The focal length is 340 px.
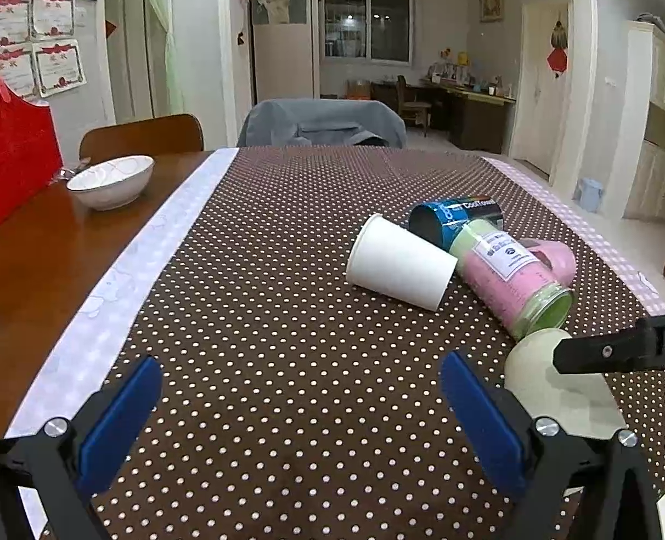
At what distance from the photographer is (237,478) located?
0.17 metres

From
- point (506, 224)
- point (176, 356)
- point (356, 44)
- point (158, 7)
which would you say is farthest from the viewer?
point (356, 44)

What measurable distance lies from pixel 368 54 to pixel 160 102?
353.6cm

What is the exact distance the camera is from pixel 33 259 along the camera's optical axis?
1.132 ft

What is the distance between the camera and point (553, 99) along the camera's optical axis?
2855mm

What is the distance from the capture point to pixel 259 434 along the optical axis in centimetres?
19.8

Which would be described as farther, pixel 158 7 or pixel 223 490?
pixel 158 7

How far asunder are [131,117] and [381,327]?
2.38 m

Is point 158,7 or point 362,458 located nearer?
point 362,458

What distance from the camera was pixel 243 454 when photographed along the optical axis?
0.18 metres

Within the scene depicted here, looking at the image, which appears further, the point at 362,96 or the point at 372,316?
the point at 362,96

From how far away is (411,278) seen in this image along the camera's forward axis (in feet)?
0.93

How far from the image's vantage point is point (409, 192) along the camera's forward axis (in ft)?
1.79

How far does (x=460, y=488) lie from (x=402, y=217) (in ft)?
1.19

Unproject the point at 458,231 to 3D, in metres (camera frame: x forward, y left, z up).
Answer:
(0.332, -0.132, 0.039)

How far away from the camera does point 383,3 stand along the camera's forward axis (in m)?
3.75

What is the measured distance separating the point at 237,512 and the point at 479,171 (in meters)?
0.73

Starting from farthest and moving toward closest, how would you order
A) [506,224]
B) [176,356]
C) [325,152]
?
1. [325,152]
2. [506,224]
3. [176,356]

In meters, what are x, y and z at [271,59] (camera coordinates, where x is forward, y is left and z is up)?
(3.183, 0.623, 2.338)

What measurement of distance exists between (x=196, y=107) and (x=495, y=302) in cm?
236.2

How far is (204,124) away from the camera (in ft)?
6.95

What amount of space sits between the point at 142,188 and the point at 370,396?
510 millimetres

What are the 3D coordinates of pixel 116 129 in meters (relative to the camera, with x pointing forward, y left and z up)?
(0.822, 0.659, 0.438)
